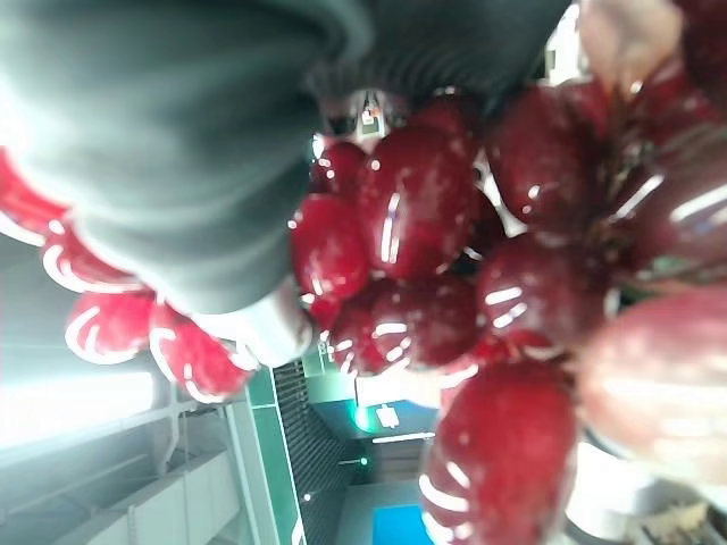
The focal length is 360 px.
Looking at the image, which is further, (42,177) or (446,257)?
(446,257)

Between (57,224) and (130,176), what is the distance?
0.057 meters

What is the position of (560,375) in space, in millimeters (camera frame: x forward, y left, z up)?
(80, -47, -19)

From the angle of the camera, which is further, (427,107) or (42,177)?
(427,107)

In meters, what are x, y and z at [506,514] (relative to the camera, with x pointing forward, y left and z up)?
(0.081, -0.036, -0.051)

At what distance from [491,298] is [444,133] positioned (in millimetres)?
39

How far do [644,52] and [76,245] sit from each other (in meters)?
0.140

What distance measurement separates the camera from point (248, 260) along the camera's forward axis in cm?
6.9

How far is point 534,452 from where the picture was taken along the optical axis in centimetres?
7.4

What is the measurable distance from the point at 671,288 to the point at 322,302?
76 millimetres

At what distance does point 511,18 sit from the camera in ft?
0.223

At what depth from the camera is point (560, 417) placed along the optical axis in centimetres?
7.5

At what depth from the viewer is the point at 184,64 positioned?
44 mm

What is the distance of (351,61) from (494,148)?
39mm

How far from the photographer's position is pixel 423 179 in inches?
2.95

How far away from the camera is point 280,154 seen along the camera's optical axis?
6.0 centimetres

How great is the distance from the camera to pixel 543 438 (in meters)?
0.074

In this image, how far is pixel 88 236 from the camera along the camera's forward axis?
6.2 centimetres

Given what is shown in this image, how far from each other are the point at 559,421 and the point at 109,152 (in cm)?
9.3

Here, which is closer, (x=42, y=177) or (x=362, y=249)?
(x=42, y=177)

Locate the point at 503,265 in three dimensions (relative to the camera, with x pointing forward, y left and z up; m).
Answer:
(0.082, -0.036, 0.006)
